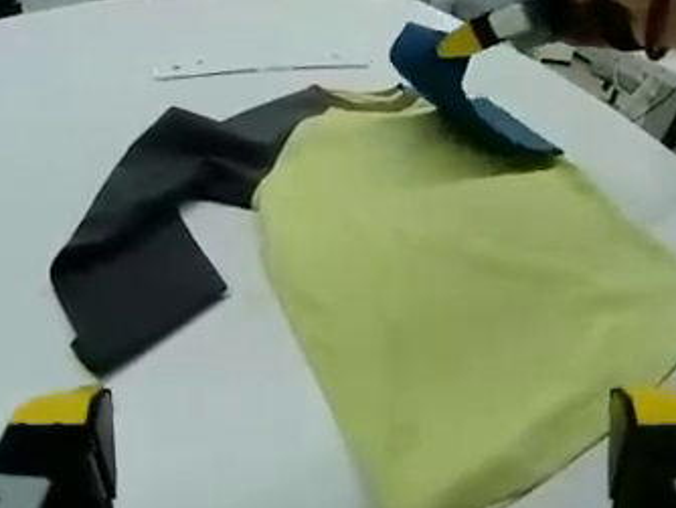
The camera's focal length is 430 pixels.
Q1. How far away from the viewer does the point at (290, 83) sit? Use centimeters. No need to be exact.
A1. 48 cm.

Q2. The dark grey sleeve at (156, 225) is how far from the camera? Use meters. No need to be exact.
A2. 0.27 m.

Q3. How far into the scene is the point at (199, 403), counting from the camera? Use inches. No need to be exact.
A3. 8 in.

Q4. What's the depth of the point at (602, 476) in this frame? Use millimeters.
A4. 177 mm.

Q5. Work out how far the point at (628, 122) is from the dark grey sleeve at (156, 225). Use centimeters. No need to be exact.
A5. 74 cm.

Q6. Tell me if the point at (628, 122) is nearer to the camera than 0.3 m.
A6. No.

